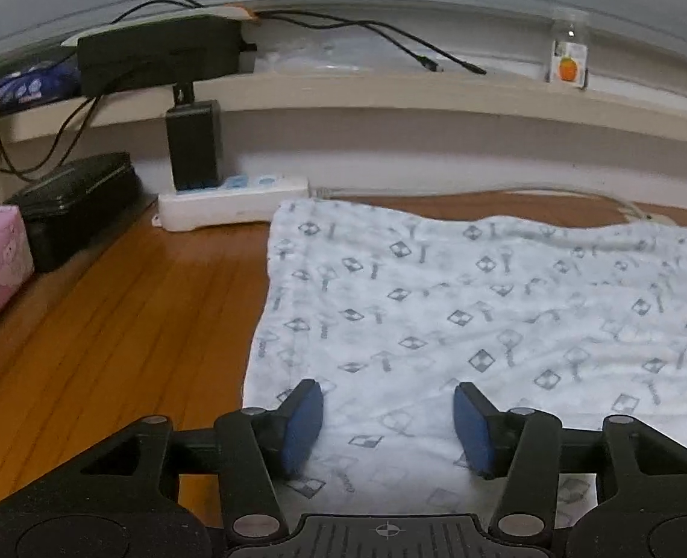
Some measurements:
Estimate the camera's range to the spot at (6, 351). About 20.7 centimeters
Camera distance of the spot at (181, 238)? About 33.2 centimeters
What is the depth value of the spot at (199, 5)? About 34.5 centimeters
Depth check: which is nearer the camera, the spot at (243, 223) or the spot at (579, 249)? The spot at (579, 249)
